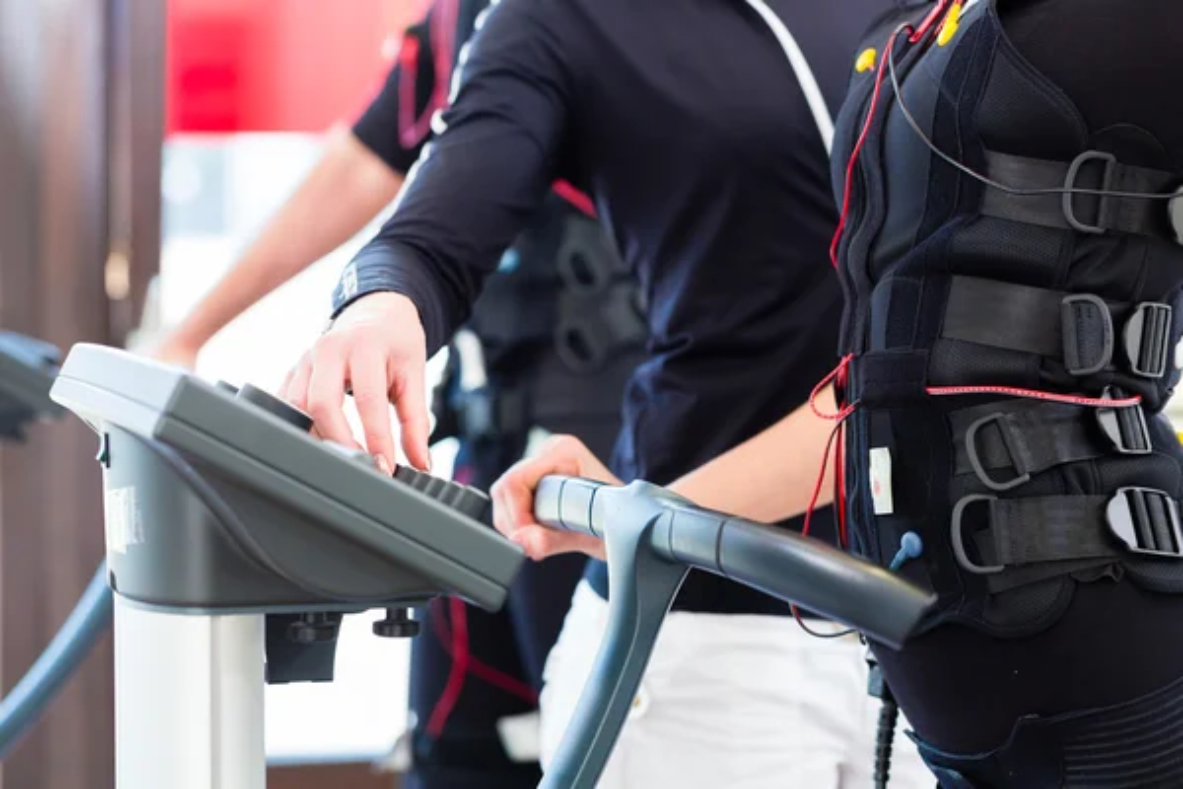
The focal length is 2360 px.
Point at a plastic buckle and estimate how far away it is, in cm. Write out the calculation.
Pixel: (1079, 344)
Opposite edges: (1083, 294), (1089, 373)
Size in pixels = √((1089 − 1083)² + (373 − 294)²) = 79 px
True size ≈ 6.2 cm
Depth = focal length × true size / size in pixels = 2360 × 6.2 / 79 = 185.2 cm
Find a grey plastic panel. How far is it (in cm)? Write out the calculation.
Pixel: (288, 476)
Opposite edges: (68, 361), (509, 582)
Size in pixels = √((509 − 68)² + (582 − 361)²) = 493 px
True size ≈ 32.0 cm
Depth = focal length × true size / size in pixels = 2360 × 32.0 / 493 = 153.2 cm
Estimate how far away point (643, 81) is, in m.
2.50
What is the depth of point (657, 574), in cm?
171.4
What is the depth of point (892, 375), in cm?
197.2
